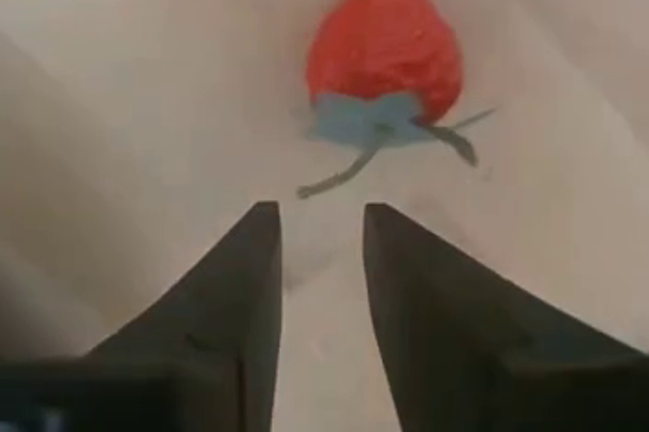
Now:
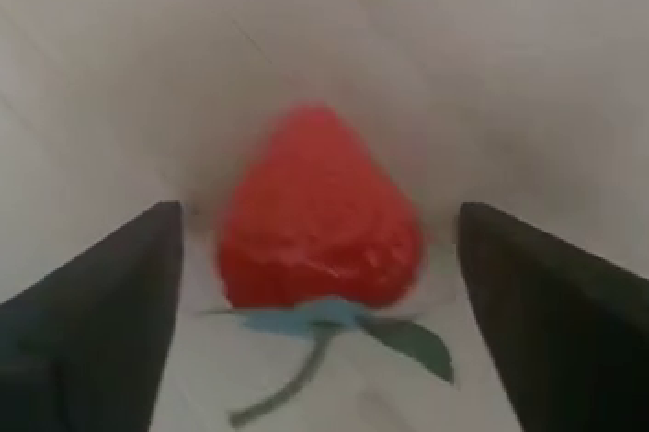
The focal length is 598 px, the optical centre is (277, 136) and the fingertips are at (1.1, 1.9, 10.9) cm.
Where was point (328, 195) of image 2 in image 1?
[393, 22]
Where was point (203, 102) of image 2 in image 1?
out of view
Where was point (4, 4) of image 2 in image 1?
out of view
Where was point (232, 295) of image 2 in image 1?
[315, 92]
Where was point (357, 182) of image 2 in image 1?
[415, 15]
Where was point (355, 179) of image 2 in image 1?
[414, 12]
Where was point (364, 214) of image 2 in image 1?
[427, 40]
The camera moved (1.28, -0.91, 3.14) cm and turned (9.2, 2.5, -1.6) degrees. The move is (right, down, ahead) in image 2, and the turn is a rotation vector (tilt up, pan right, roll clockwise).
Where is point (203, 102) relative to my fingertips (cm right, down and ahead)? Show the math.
Match in image 1: out of view, so can't triangulate
Depth by eye ≈ 10.7 cm
Right of the camera = (x - centre x) × depth / focal length = (203 - 277) × 10.7 / 598 = -1.3 cm
Down from the camera = (y - centre y) × depth / focal length = (102 - 136) × 10.7 / 598 = -0.6 cm
From the fingertips = (right, down, depth) - fingertips = (-1.3, -0.6, 10.7) - (1.1, 1.9, 10.9) = (-2.4, -2.5, -0.2) cm
Between the fingers? no
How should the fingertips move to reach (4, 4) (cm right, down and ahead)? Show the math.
Match in image 1: out of view, so can't triangulate
Depth by eye ≈ 10.5 cm
Right of the camera = (x - centre x) × depth / focal length = (4 - 277) × 10.5 / 598 = -4.8 cm
Down from the camera = (y - centre y) × depth / focal length = (4 - 136) × 10.5 / 598 = -2.3 cm
From the fingertips = (right, down, depth) - fingertips = (-4.8, -2.3, 10.5) - (1.1, 1.9, 10.9) = (-5.9, -4.2, -0.4) cm
Between the fingers? no
